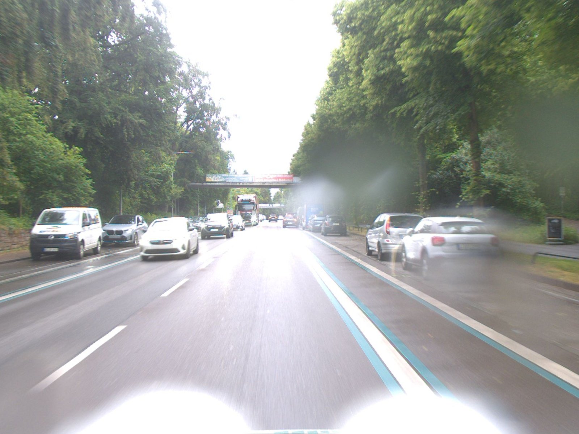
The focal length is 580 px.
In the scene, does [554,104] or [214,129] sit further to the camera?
[214,129]

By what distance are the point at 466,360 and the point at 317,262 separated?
42.1 ft

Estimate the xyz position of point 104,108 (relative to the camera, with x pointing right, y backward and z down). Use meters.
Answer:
(-11.51, -36.36, -6.43)

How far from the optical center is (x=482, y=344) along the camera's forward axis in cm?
714

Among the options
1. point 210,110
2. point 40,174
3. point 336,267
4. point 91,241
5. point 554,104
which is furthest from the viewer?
point 210,110

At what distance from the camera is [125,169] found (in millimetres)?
38760

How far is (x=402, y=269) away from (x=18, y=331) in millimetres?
11308

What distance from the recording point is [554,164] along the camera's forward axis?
36.9m

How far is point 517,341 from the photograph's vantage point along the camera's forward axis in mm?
7247

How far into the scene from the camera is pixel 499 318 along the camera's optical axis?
8985 millimetres

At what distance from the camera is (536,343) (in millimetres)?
7218

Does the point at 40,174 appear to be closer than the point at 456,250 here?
No

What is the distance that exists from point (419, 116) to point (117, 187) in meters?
23.8

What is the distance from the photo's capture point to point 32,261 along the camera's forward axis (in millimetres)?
22425

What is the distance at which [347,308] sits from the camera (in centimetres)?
976

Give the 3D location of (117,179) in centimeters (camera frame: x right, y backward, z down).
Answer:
(-1174, -3979, -245)

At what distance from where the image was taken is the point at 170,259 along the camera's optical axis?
21.3 m

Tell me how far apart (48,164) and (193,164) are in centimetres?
3842

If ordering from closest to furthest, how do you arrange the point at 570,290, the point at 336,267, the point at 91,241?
the point at 570,290 → the point at 336,267 → the point at 91,241

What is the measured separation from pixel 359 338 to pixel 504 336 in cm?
193

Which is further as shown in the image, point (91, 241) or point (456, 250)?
point (91, 241)

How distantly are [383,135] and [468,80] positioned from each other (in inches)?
440

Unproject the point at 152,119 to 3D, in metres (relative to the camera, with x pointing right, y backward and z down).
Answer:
(-9.36, -40.01, -6.36)
